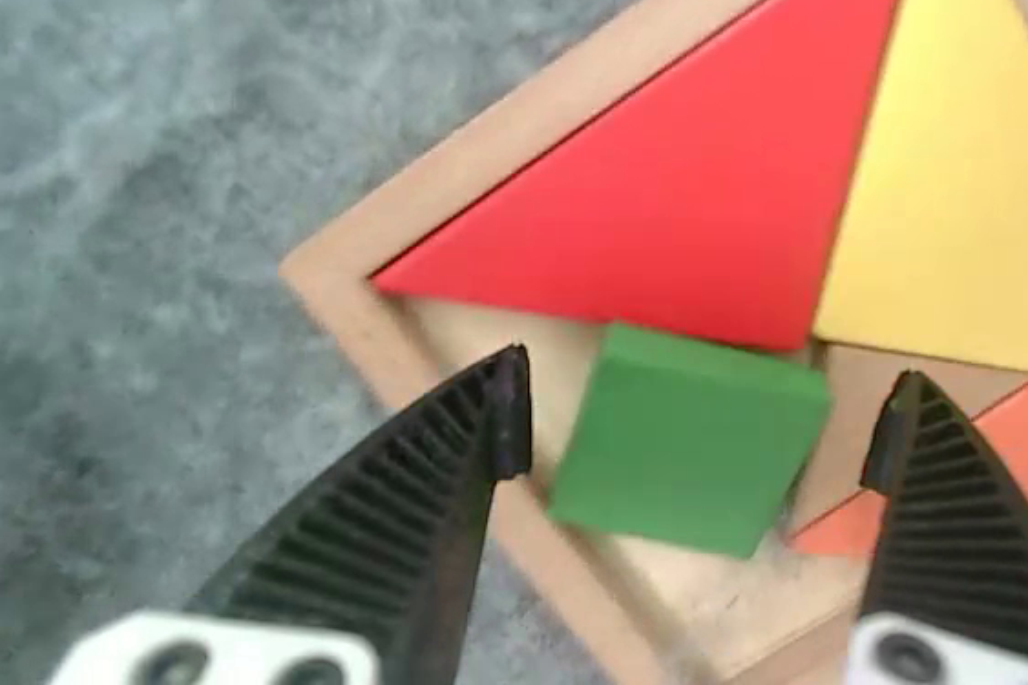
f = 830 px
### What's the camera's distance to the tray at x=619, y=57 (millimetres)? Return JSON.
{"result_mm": 123}

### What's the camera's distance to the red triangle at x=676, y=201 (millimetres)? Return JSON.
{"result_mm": 127}

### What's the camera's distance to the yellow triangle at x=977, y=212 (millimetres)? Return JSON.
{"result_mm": 129}

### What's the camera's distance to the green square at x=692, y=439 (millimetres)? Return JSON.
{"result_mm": 128}

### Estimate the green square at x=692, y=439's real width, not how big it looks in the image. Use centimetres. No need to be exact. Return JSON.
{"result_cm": 4}

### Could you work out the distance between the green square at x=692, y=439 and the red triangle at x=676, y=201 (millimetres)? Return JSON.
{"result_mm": 37}

